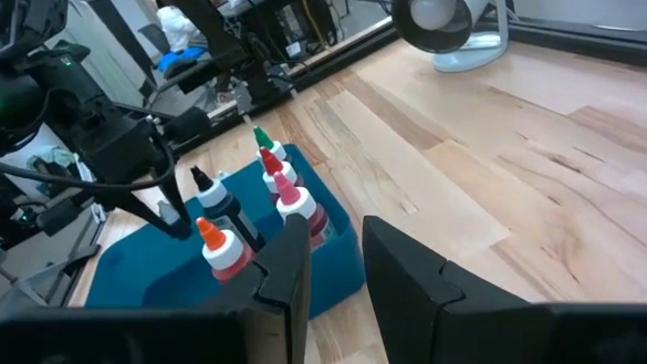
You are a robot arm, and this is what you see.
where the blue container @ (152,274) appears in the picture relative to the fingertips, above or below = below
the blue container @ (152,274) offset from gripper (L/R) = 19.0 centimeters left
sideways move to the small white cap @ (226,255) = 6.5 centimeters left
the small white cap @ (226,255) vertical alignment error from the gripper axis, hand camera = 9.4 centimeters down
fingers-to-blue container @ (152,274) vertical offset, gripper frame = 21.4 centimeters down
